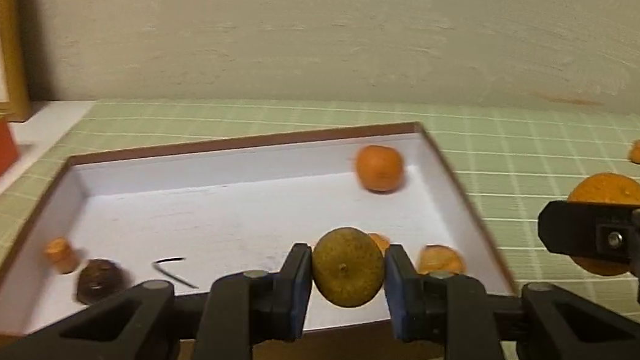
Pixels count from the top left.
Horizontal centring requires the box @ <223, 205> to move toward the right.
In this photo, the way the small orange fruit @ <379, 166> must go, left or right, to reach the box @ <223, 205> is left.
